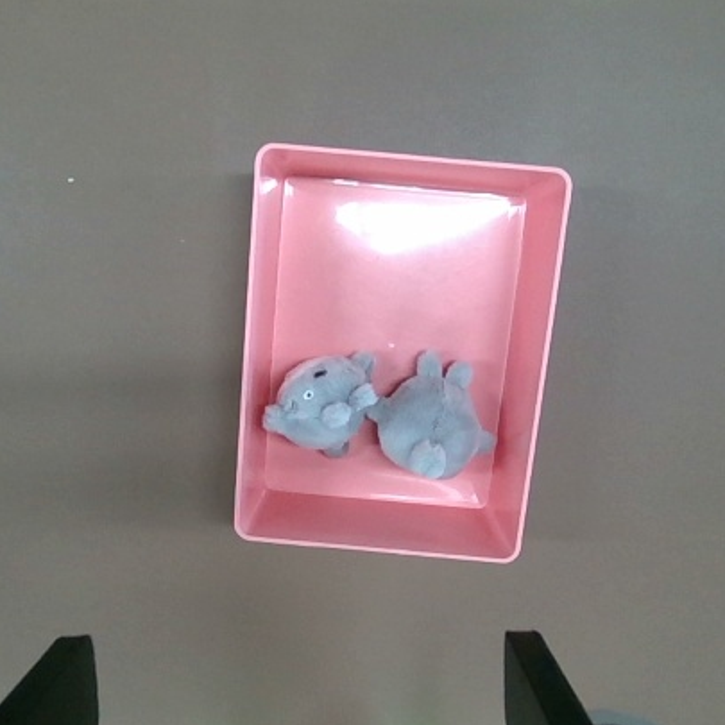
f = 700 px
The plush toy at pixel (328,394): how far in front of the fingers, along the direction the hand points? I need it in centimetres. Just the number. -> 42.7
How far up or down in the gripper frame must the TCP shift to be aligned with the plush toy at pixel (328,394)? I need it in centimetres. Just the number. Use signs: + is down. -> -0.9
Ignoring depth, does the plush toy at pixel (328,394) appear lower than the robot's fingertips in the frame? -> no
